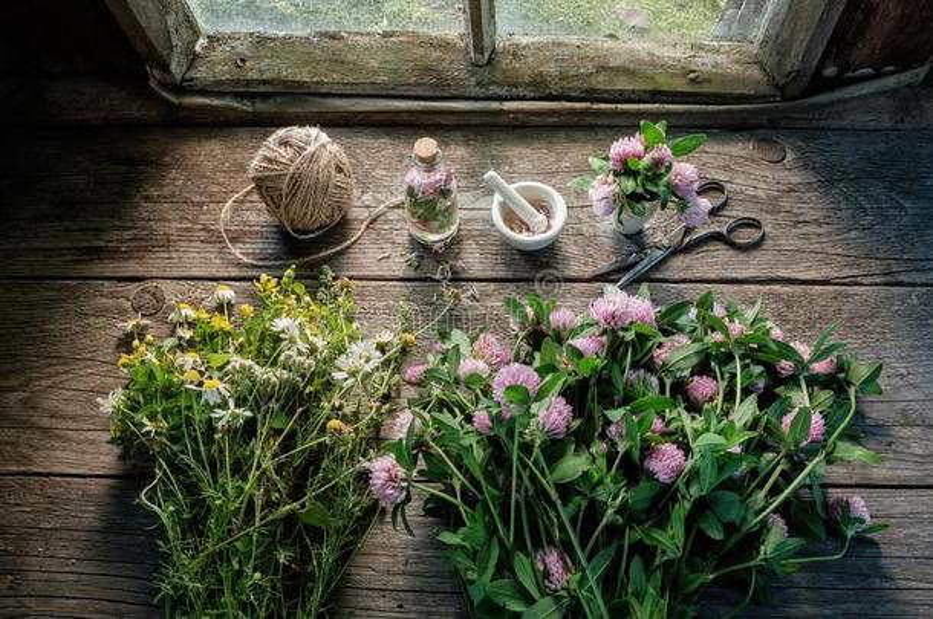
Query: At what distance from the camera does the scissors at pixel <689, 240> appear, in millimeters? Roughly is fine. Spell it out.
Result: eight hundred forty-one millimetres
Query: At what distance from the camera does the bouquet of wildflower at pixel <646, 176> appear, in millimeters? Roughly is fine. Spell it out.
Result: seven hundred fifty-eight millimetres
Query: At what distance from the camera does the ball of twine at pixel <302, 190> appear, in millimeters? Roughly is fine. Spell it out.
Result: eight hundred seven millimetres
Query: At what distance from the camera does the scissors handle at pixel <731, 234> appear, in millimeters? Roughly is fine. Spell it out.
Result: eight hundred forty-nine millimetres
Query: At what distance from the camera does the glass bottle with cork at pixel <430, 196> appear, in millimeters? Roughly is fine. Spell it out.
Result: eight hundred two millimetres
